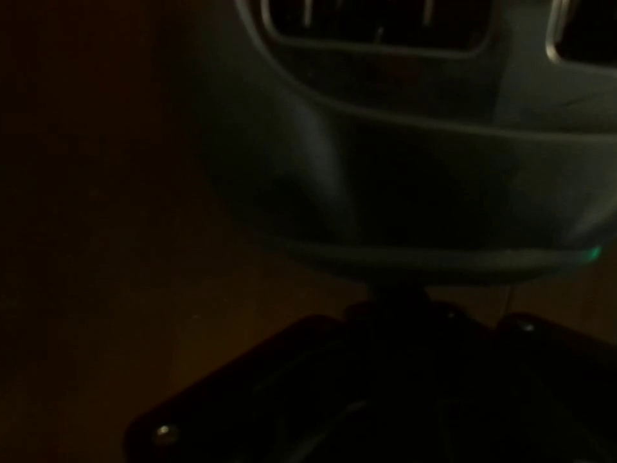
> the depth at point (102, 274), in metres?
About 0.265 metres.
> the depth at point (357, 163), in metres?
About 0.087 metres.
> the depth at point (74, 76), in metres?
About 0.237 metres.
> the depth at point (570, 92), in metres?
About 0.087 metres.
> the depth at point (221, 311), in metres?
About 0.277 metres.
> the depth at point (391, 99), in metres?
About 0.084 metres.
